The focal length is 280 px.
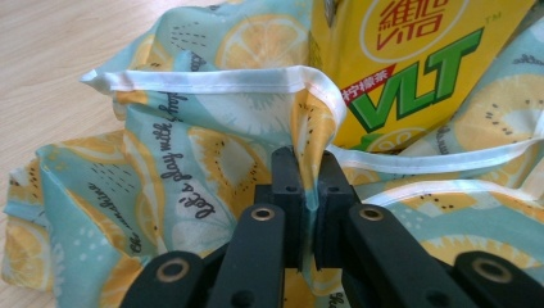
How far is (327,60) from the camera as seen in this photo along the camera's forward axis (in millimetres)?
90

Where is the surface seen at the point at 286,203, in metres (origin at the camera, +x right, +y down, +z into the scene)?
(0.004, 0.014, 0.078)

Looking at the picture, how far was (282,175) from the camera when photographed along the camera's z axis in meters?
0.09

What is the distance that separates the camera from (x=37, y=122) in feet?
0.66

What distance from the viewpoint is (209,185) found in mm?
127

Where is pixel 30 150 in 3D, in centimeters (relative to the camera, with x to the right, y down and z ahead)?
(-16.4, -0.2, 18.7)

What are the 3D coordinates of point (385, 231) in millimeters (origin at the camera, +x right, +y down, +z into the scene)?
(26, 18, 64)

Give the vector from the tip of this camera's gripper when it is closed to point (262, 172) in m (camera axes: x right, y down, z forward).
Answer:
(-0.014, 0.001, 0.009)

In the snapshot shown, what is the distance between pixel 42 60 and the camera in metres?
0.24

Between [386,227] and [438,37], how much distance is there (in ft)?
0.24

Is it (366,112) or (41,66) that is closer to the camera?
(366,112)

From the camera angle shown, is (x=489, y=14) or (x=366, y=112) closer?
(x=489, y=14)

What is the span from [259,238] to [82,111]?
0.672ft

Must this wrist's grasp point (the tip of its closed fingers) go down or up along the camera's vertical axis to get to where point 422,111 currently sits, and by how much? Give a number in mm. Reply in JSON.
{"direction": "up", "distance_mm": 27}

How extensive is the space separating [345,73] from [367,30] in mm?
15

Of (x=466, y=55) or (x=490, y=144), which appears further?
(x=490, y=144)

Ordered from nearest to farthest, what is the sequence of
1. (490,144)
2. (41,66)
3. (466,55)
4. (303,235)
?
(303,235), (466,55), (490,144), (41,66)

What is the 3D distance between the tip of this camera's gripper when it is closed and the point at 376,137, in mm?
39

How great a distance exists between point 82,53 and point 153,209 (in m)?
0.21

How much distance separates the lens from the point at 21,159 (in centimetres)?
18.3

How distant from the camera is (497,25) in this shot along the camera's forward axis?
0.10m

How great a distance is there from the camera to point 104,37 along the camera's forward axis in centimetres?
25.6

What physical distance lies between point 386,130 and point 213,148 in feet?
0.26

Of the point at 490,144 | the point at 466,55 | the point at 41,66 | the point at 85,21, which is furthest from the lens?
the point at 85,21

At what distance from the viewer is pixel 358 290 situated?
0.218 feet

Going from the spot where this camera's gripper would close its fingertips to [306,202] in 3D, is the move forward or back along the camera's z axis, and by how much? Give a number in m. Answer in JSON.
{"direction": "back", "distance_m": 0.030}
